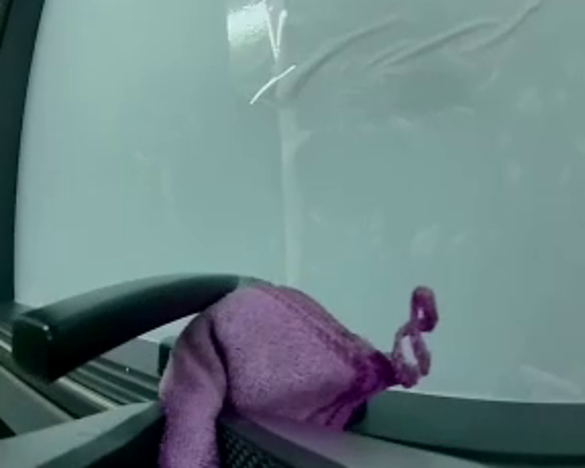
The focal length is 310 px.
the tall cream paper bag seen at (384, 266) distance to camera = No tall cream paper bag in view.
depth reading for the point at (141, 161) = 23.6 cm.
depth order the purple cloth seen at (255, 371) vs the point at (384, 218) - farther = The point at (384, 218).
